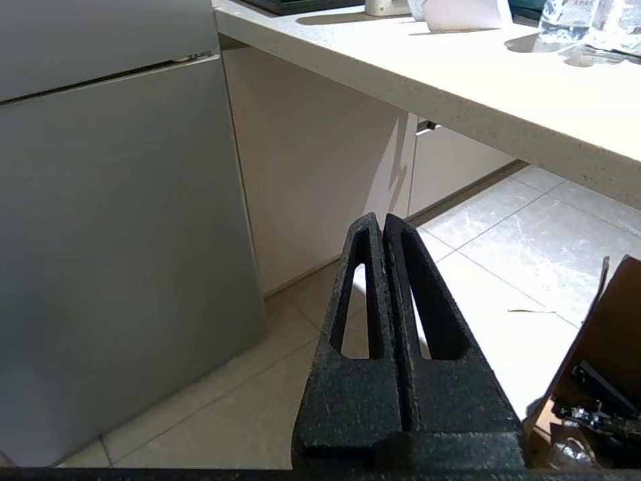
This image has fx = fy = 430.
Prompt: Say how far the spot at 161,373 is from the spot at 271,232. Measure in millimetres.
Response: 473

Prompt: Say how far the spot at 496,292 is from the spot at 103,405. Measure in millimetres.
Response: 1210

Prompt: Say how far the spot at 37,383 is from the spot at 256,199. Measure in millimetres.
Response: 633

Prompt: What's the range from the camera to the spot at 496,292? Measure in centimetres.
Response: 145.5

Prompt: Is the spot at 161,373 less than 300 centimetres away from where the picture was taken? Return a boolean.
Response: true

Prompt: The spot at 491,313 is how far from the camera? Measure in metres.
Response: 1.384

